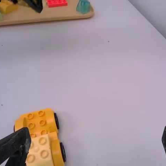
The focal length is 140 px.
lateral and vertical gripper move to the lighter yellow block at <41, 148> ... left: 0.07 m, down: 0.07 m
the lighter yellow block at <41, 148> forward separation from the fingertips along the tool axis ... 0.05 m
